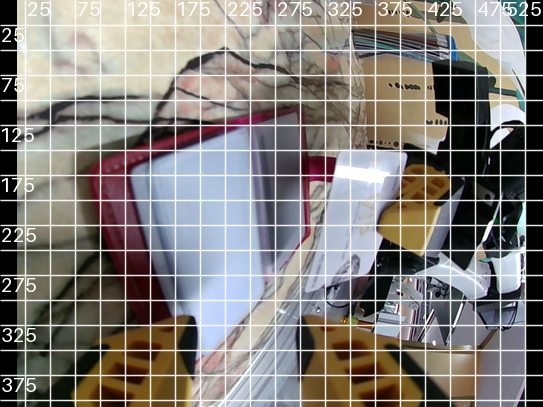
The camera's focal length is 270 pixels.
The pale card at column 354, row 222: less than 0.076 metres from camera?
No.

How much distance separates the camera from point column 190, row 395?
0.072 metres.

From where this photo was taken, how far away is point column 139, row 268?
0.077 metres.

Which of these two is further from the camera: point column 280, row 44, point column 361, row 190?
Point column 280, row 44.

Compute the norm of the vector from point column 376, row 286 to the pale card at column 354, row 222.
0.672 metres.

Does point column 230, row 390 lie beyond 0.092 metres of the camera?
Yes.

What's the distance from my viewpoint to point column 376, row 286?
0.670 metres.

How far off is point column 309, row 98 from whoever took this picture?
0.207 metres.

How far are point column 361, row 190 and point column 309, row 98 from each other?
0.113 metres.

